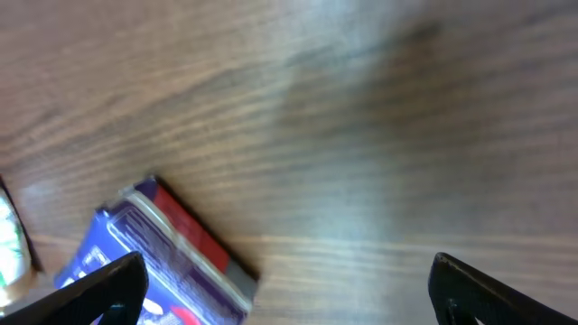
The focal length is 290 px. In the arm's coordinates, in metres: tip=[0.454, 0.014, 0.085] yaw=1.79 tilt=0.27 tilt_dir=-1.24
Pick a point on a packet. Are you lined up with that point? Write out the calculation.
Packet: at (201, 285)
Going straight down, the gripper lands at: (327, 155)
Error right in the picture ≈ -0.071 m
Error up in the picture ≈ -0.085 m
Picture right, in the arm's axes = (cos(yaw), sin(yaw)) = (cos(1.79), sin(1.79)) = (-0.217, 0.976)
Picture up, in the arm's axes = (-sin(yaw), cos(yaw)) = (-0.976, -0.217)
Move = error right × picture right + error up × picture up = -0.071 × (-0.217, 0.976) + (-0.085) × (-0.976, -0.217) = (0.098, -0.051) m
Goal = tip + move = (0.454, 0.014) + (0.098, -0.051) = (0.552, -0.037) m
Length of the move = √(0.098² + (-0.051)²) = 0.110 m
Lined up (within 0.02 m)? 0.110 ≥ 0.02, so no
